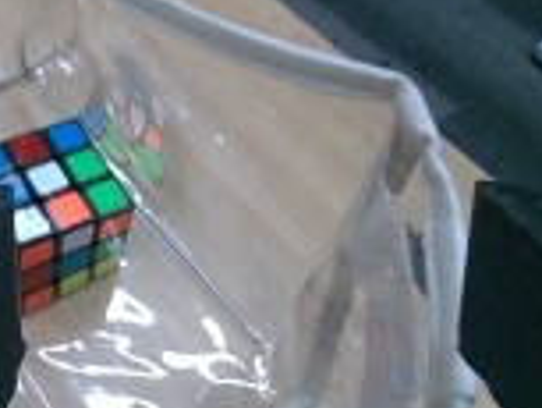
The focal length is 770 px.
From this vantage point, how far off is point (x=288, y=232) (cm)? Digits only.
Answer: 41.7
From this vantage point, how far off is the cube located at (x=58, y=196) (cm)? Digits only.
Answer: 32.0
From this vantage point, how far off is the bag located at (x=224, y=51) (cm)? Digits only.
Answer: 19.3
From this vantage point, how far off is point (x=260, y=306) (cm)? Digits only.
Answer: 38.4
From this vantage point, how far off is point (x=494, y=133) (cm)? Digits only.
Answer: 153.2
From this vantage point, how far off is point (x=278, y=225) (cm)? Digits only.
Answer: 41.7
